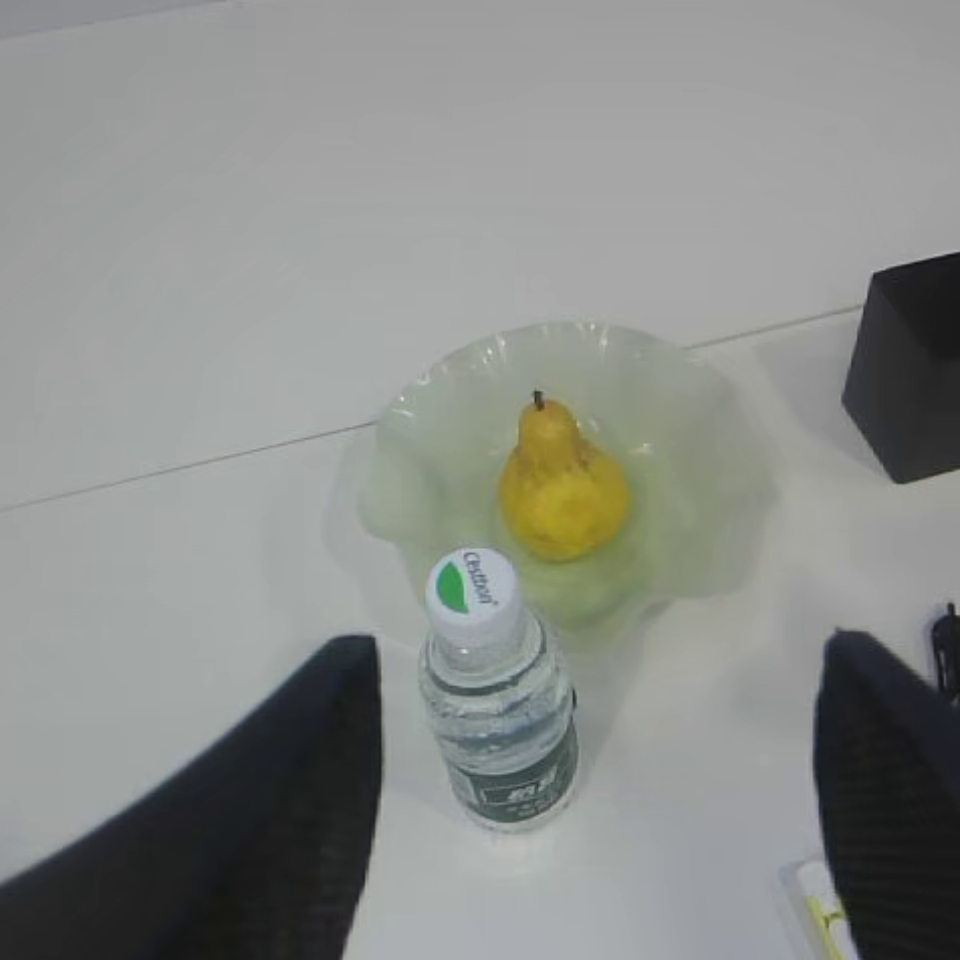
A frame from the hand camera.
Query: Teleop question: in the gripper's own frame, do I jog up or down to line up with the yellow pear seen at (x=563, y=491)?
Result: down
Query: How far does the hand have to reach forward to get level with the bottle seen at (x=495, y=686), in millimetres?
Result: around 200mm
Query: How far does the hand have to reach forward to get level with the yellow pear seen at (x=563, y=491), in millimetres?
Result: around 366mm
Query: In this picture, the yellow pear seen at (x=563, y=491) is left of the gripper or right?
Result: left
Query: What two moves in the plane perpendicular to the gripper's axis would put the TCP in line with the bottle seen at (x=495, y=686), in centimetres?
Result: 3.4cm to the left, 13.7cm down
